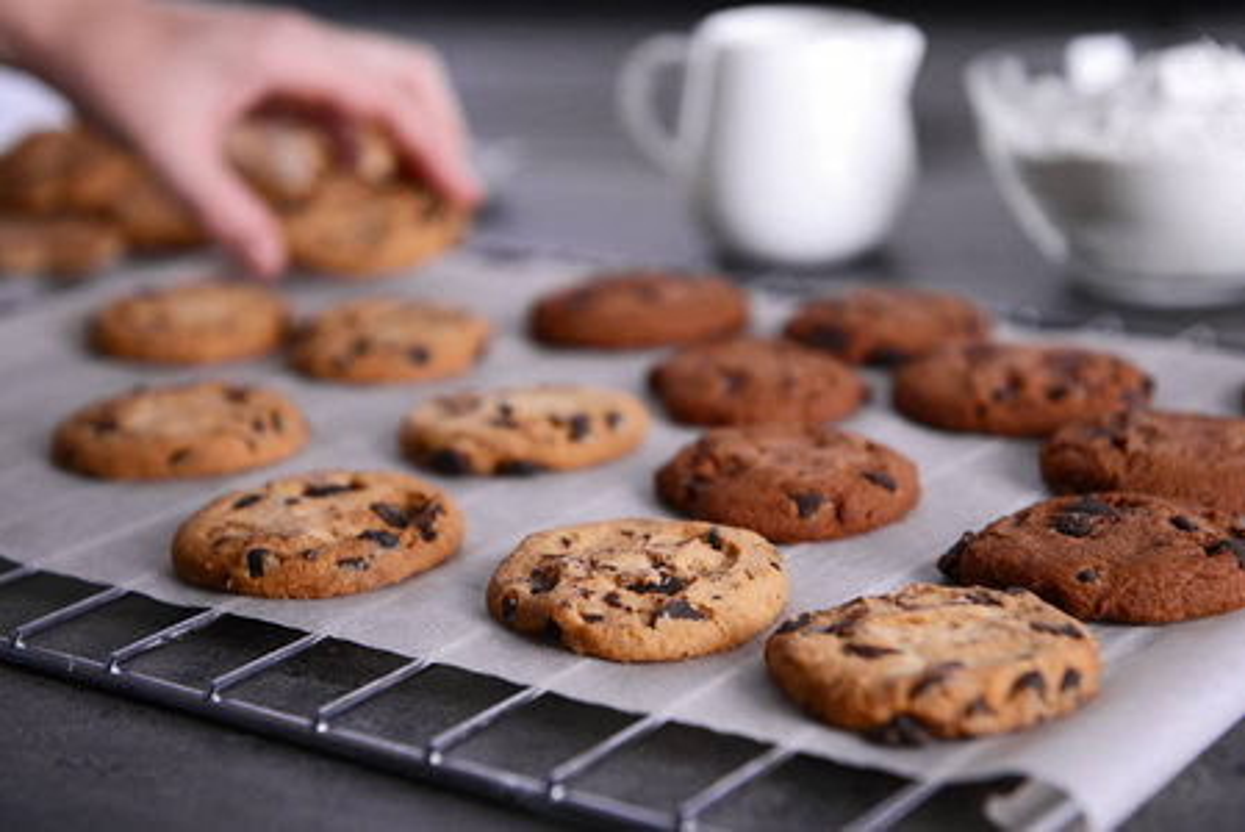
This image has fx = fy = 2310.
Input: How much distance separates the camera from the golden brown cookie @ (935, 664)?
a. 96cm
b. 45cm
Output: b.
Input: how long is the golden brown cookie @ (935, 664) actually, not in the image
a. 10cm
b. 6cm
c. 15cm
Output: b.
